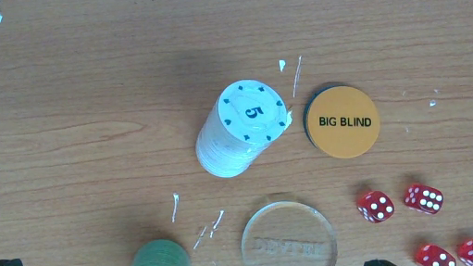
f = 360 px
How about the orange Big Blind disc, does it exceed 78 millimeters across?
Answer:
No
